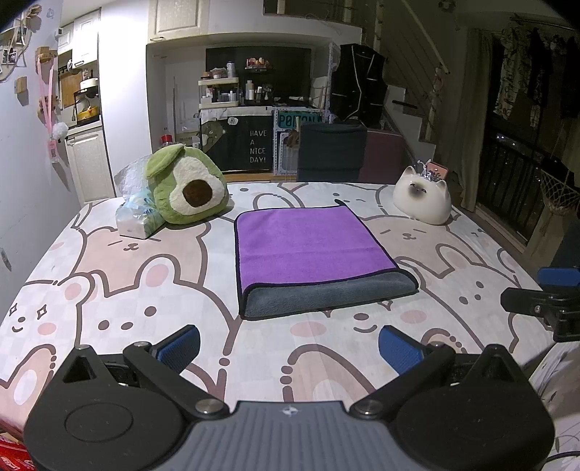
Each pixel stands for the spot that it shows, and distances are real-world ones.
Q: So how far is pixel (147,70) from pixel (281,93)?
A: Close to 1.22 m.
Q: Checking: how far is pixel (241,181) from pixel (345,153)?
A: Best guess: 1.08 m.
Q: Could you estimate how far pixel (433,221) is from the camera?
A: That's 0.64 m.
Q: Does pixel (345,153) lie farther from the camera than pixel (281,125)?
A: No
